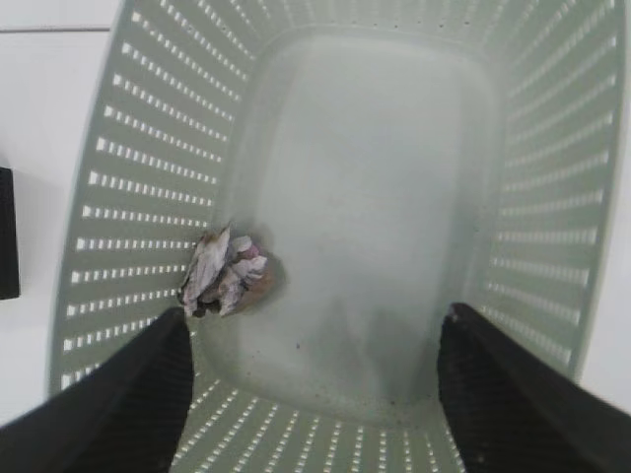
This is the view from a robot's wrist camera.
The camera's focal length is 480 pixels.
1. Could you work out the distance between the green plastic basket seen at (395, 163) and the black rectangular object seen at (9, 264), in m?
0.208
